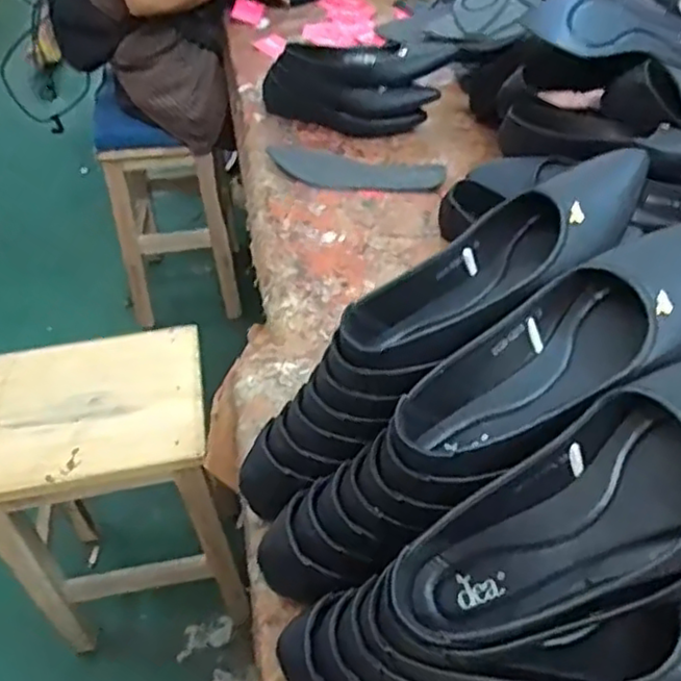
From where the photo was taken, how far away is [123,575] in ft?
3.796

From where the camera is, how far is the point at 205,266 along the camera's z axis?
1986 millimetres

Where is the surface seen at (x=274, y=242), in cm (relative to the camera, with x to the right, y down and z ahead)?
(-8.2, -12.3, 86.9)

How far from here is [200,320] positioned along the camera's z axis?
6.047ft

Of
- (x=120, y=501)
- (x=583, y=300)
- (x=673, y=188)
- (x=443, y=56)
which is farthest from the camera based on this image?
(x=120, y=501)

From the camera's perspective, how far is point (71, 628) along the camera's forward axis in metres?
1.163

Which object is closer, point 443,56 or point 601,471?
point 601,471

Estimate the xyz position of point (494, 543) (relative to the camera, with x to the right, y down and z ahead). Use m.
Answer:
(0.090, 0.118, 0.407)

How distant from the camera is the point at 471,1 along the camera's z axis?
1162 millimetres

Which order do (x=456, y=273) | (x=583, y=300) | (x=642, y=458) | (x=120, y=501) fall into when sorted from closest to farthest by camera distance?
(x=642, y=458), (x=583, y=300), (x=456, y=273), (x=120, y=501)

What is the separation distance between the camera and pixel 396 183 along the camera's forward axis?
959mm

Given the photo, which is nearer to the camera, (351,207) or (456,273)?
(456,273)

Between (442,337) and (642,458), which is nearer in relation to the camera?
(642,458)

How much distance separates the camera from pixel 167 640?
1.246 metres

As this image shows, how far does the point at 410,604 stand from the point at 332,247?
0.528 m

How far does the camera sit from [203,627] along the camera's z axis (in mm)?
1242

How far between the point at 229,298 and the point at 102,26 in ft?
2.325

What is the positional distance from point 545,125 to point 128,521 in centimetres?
104.3

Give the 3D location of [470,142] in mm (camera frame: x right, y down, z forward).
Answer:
(190, -291, 1024)

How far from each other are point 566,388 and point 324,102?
2.531ft

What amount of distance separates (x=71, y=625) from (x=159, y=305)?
872 mm

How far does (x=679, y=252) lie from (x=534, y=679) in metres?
0.273

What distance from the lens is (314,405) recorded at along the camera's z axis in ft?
1.706
